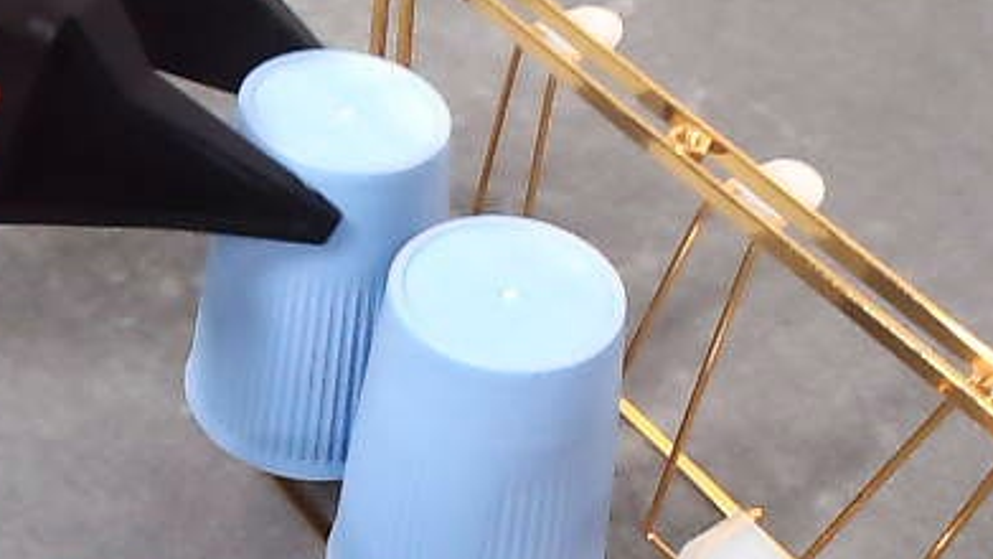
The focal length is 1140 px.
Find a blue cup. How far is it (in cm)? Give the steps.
Location: (468, 539)
Endpoints: (354, 436), (614, 460)
Apparent size = √((614 - 354)² + (460 - 436)²) = 261 px
Real size ≈ 6.6 cm
Depth = focal length × real size / apparent size = 1140 × 6.6 / 261 = 28.8 cm
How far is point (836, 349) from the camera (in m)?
0.47
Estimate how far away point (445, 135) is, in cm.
30.2
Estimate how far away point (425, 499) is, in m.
0.28
